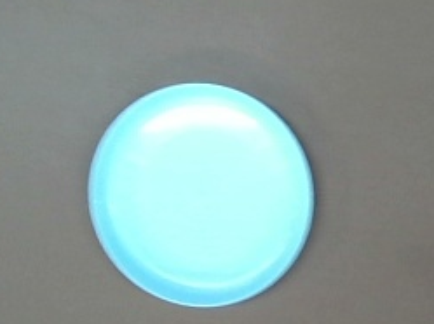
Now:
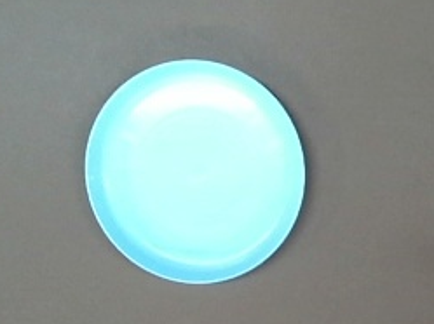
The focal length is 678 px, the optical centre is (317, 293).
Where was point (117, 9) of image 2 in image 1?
[124, 31]
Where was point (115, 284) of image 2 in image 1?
[120, 306]
